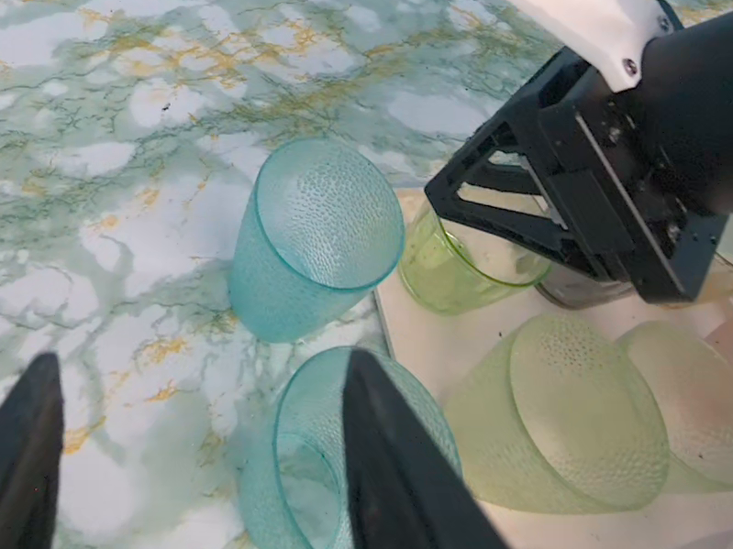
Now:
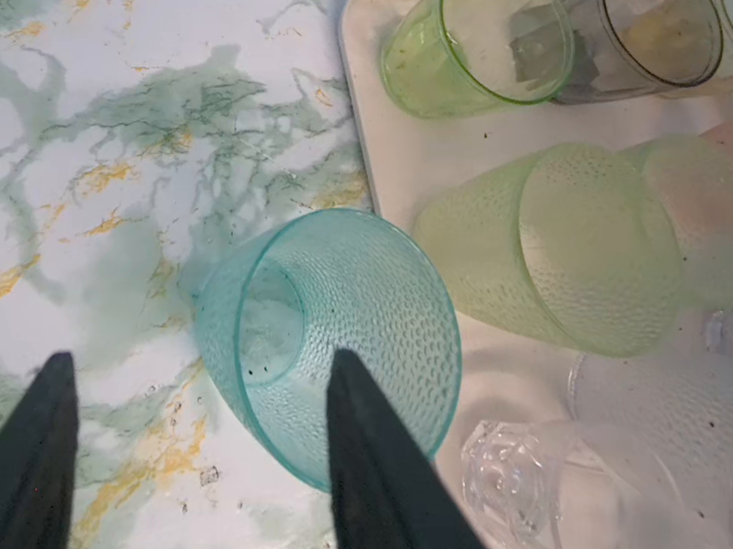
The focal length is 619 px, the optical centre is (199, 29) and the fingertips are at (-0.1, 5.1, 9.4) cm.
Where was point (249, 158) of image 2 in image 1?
[287, 341]
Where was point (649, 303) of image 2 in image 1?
[646, 468]
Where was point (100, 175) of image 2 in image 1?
[159, 348]
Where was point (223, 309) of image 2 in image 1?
[263, 478]
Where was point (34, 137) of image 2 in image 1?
[106, 311]
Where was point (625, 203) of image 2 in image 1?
[606, 372]
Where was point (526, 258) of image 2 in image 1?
[525, 421]
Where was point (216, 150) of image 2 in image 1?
[257, 332]
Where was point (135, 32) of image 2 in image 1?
[190, 227]
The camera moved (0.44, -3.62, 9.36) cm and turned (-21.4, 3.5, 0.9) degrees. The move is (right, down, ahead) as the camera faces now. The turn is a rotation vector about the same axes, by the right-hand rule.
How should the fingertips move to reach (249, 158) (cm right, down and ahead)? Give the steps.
Match in image 1: (287, 341)
Lens distortion: small, but non-square pixels can throw off triangulation
Estimated depth ≈ 33.3 cm
Right of the camera ≈ 2.7 cm
Down from the camera ≈ 6.5 cm
Offset = (right, down, depth) - fingertips = (2.7, 6.5, 33.3) - (-0.1, 5.1, 9.4) = (2.8, 1.4, 23.9) cm
Between the fingers? no
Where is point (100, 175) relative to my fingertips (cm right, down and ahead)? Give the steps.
Match in image 1: (159, 348)
Lens distortion: small, but non-square pixels can throw off triangulation
Estimated depth ≈ 31.2 cm
Right of the camera ≈ -5.0 cm
Down from the camera ≈ 6.9 cm
Offset = (right, down, depth) - fingertips = (-5.0, 6.9, 31.2) - (-0.1, 5.1, 9.4) = (-4.9, 1.8, 21.8) cm
Between the fingers? no
